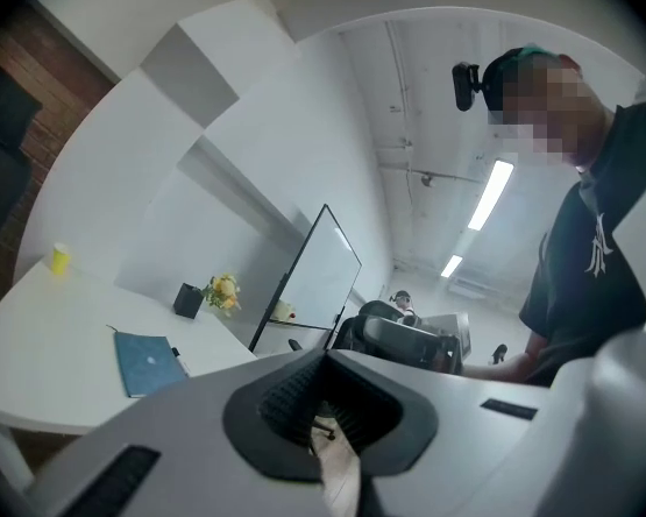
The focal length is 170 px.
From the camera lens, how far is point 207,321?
0.700 metres

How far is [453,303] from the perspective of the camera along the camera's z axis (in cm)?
454.4

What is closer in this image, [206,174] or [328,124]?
[206,174]

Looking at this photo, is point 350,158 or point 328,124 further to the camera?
point 350,158

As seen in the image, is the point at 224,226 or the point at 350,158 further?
the point at 350,158

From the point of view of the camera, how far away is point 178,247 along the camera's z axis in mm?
766

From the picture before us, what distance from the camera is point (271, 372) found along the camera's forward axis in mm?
72

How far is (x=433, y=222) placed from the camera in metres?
3.263

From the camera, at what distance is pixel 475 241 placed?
3.047 metres

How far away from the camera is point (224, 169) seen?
0.851m

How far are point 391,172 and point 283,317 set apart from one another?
2.585 meters

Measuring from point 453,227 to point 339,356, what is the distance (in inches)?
159.25

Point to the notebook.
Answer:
[146, 360]

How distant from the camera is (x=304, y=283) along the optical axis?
128.4 cm

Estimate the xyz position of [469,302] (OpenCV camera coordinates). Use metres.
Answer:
(4.471, 1.292, 4.336)

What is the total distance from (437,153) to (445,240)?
2304 mm

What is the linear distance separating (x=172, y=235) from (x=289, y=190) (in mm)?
752

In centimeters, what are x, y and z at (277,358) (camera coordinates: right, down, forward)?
(-2.6, 5.6, 8.9)
